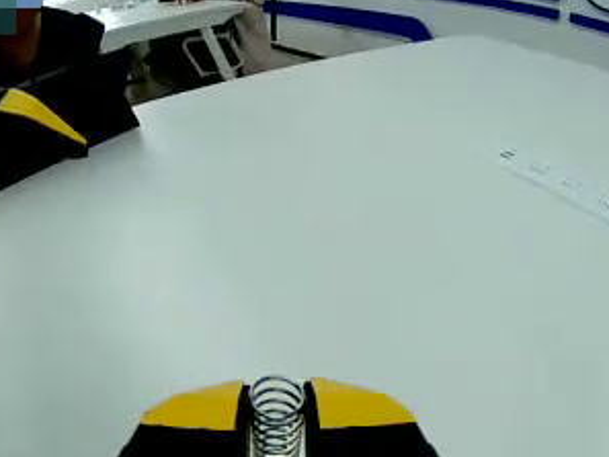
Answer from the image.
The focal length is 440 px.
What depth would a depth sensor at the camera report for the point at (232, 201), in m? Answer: 0.390 metres
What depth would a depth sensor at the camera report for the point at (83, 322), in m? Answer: 0.269 metres
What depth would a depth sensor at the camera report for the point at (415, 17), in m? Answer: 2.508 metres
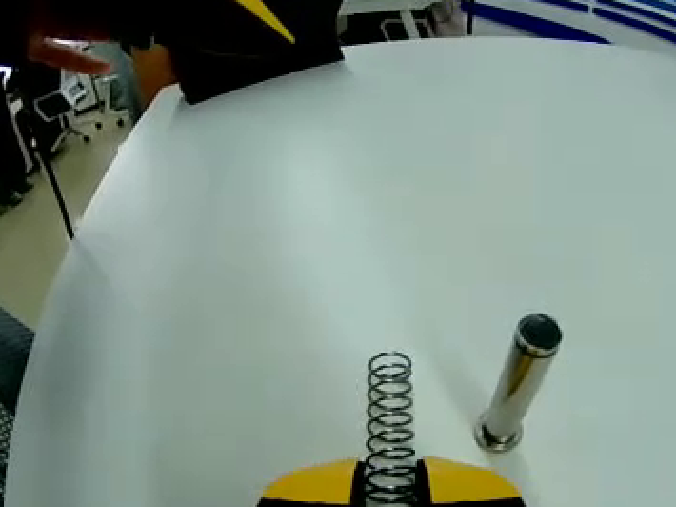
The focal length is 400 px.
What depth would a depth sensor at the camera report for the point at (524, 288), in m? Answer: 0.167 metres
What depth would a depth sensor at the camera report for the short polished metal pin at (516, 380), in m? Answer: 0.090 metres
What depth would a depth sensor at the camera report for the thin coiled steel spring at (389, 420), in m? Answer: 0.129 metres
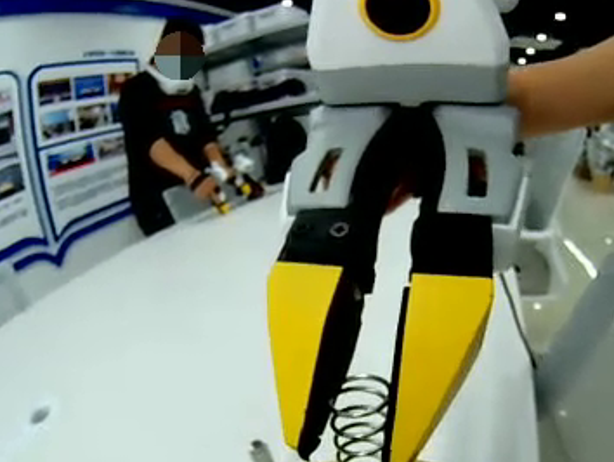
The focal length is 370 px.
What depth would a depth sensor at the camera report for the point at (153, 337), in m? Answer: 0.547 metres
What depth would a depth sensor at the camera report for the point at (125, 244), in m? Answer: 2.428 metres
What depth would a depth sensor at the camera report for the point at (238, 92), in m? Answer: 2.512 metres
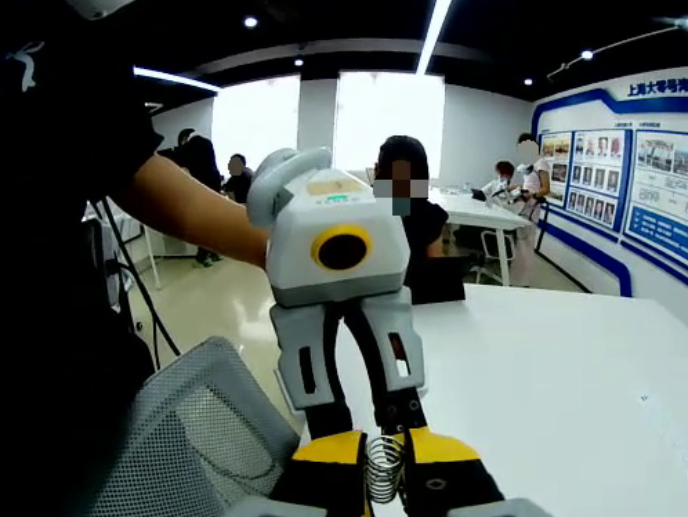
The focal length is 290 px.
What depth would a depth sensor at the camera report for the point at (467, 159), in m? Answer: 4.238 metres
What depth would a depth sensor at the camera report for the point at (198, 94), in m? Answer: 4.787 metres
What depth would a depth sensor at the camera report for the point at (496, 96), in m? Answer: 3.813 metres
